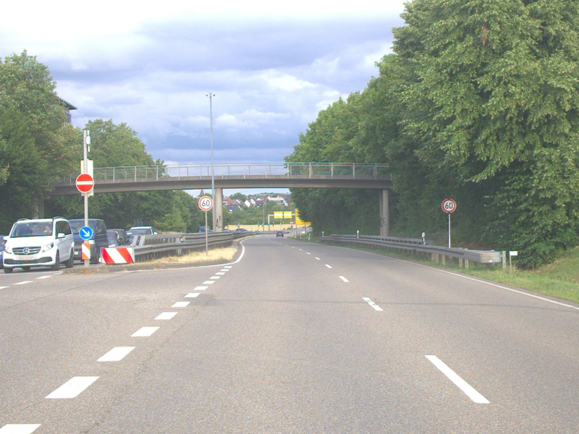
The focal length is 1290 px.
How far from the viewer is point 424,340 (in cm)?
1701

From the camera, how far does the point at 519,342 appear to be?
16802mm

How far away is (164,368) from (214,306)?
1014 centimetres

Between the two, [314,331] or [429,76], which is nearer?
[314,331]

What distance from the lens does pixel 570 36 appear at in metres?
46.3

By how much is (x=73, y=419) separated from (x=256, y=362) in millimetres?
4308

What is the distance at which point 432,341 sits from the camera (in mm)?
16954

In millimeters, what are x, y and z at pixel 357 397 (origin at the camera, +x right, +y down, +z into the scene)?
(606, 1596, 11525)

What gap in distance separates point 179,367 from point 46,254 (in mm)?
32216

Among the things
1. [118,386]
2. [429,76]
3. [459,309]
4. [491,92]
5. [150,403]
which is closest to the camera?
[150,403]

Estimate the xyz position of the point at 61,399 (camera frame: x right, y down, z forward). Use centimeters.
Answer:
(-199, 158, 1132)

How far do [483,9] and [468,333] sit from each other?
97.5 ft

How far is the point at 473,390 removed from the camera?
39.6 feet

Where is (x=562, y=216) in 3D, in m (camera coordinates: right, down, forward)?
(9.52, -0.02, 45.08)

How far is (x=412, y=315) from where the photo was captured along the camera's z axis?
70.7ft

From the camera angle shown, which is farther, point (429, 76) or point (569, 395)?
point (429, 76)

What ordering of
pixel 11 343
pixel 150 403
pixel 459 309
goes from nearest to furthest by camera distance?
pixel 150 403 → pixel 11 343 → pixel 459 309

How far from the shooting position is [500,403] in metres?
11.2

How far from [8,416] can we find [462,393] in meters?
4.11

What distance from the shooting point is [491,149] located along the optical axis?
45.6 m

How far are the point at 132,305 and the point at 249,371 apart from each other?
10.9m

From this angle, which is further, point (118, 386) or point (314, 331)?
point (314, 331)

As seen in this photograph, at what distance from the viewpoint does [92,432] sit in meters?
9.52
